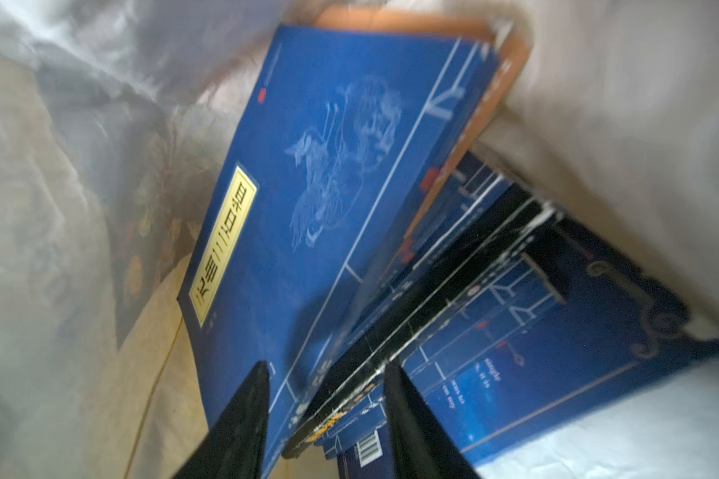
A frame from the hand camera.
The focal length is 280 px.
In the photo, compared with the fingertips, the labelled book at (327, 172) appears higher.
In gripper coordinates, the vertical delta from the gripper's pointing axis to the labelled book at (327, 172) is 0.055 metres up.
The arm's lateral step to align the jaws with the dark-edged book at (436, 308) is 0.051 metres right.
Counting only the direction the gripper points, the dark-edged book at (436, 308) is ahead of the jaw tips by 0.040 metres.
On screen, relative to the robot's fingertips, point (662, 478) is lower.
